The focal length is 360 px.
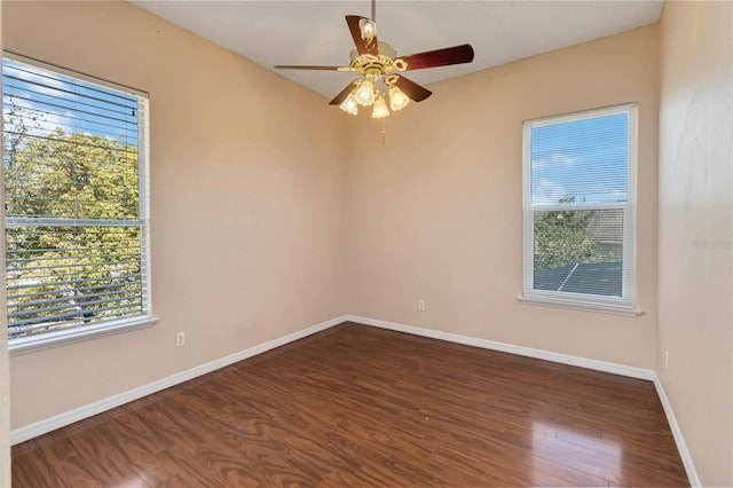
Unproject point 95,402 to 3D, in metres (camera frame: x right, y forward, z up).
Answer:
(-1.89, 2.52, -1.11)

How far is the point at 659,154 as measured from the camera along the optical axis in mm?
2855

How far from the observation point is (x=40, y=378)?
228 cm

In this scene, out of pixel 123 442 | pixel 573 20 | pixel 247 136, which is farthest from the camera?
pixel 247 136

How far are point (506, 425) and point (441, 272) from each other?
1932mm

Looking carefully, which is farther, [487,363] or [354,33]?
[487,363]

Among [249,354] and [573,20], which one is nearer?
[573,20]

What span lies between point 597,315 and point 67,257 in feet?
13.6

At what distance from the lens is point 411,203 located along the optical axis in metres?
4.29

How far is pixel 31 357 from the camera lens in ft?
7.37

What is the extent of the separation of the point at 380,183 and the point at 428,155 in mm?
723

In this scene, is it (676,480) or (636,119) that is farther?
(636,119)

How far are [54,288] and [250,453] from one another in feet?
5.43

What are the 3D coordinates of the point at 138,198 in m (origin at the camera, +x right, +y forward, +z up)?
(-1.75, 2.77, 0.35)

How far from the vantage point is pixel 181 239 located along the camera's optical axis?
302 cm

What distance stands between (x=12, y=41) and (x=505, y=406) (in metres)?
3.94

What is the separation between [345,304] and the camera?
4852mm

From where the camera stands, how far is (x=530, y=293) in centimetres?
354

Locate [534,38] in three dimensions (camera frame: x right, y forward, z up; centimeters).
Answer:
(145, 313, 178)

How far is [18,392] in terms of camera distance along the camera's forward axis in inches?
86.8

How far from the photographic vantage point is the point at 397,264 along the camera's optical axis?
4441 mm

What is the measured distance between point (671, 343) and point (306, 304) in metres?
3.31

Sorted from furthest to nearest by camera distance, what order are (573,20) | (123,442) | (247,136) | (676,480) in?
(247,136), (573,20), (123,442), (676,480)
